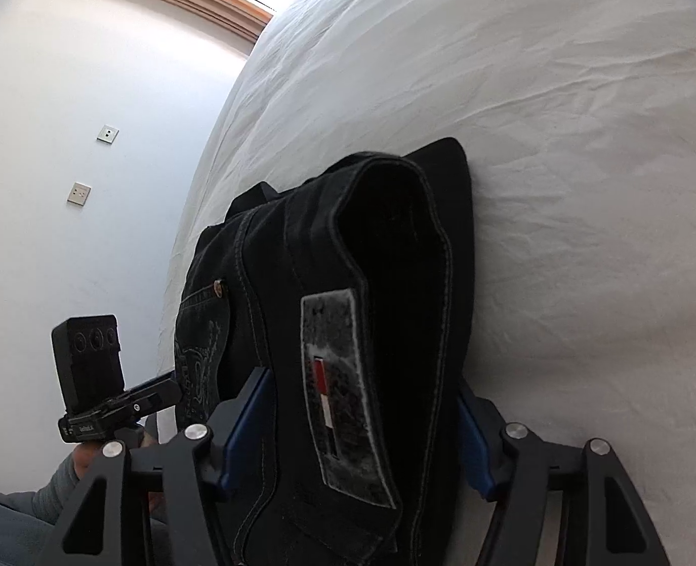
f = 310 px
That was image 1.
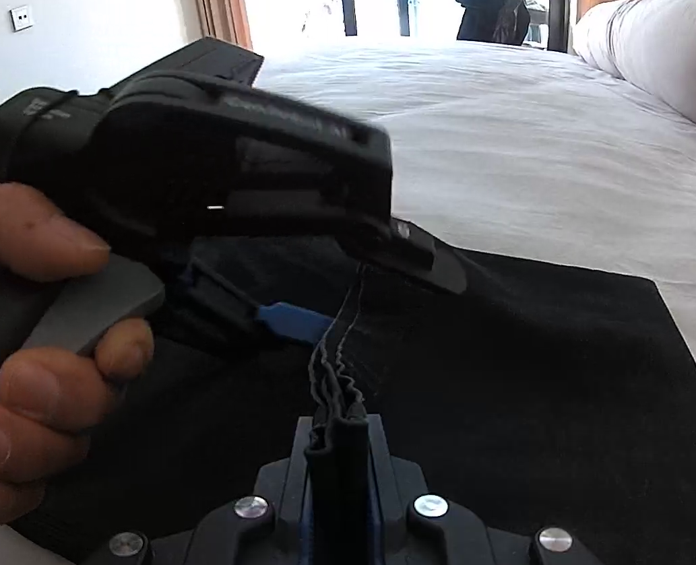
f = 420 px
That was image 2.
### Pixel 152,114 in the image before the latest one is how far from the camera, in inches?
46.9 inches

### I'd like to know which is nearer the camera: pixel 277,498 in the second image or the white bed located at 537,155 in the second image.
Pixel 277,498 in the second image

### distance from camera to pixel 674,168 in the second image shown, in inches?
16.1 inches

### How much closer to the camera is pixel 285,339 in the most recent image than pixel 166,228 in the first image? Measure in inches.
39.8 inches

